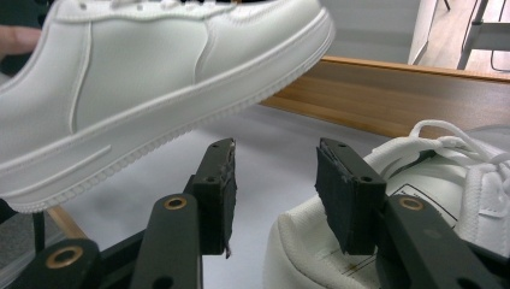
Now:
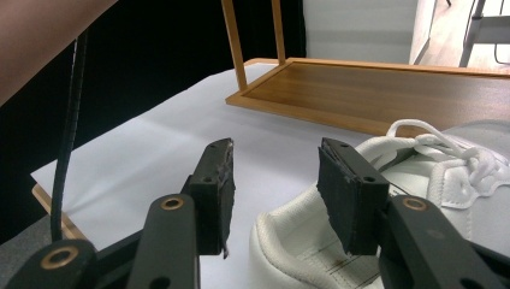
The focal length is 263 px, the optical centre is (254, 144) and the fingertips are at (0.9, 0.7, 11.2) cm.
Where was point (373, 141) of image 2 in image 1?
[400, 141]
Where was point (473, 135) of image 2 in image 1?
[492, 139]
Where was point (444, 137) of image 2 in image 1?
[470, 140]
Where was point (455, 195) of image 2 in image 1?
[492, 202]
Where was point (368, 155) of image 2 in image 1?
[393, 156]
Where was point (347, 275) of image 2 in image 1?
[361, 279]
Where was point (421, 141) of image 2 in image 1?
[445, 143]
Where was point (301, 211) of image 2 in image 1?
[317, 211]
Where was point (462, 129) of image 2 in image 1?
[479, 133]
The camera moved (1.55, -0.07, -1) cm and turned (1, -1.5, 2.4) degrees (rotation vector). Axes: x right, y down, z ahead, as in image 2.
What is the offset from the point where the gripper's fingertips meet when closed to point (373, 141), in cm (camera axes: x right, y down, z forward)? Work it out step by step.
Match in image 1: (400, 141)
Lens distortion: small
Without the rotation = (400, 141) rotated by (-1, 1.5, -2.4) degrees = (409, 139)
Shift in x = 409 − 373 = 36 px
Pixels from centre = 409 − 254 = 155 px
Depth = (focal length × move right − pixels from centre × move ahead) ÷ shift = (263 × 1.55 − 155 × (-1)) ÷ 36 = (407.65 − (-155)) ÷ 36 = 562.65 ÷ 36 = 15.6 cm
Right of the camera = (x − centre x) × depth ÷ focal length = (373 − 254) × 15.6 ÷ 263 = 7.1 cm
Down from the camera = (y − centre y) × depth ÷ focal length = (141 − 144) × 15.6 ÷ 263 = -0.2 cm
Offset = (right, down, depth) − fingertips = (7.1, -0.2, 15.6) − (0.9, 0.7, 11.2) = (6.2, -0.9, 4.4) cm
Between the fingers? no
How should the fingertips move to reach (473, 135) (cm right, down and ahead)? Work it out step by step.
Match in image 1: (492, 139)
Lens distortion: small
Without the rotation = (492, 139) rotated by (-1, 1.5, -2.4) degrees = (504, 133)
Shift in x = 504 − 473 = 31 px
Pixels from centre = 504 − 254 = 250 px
Depth = (focal length × move right − pixels from centre × move ahead) ÷ shift = (263 × 1.55 − 250 × (-1)) ÷ 31 = (407.65 − (-250)) ÷ 31 = 657.65 ÷ 31 = 21.2 cm
Right of the camera ≈ 17.9 cm
Down from the camera ≈ -0.7 cm
Offset = (right, down, depth) − fingertips = (17.9, -0.7, 21.2) − (0.9, 0.7, 11.2) = (17.0, -1.4, 10.0) cm
Between the fingers? no
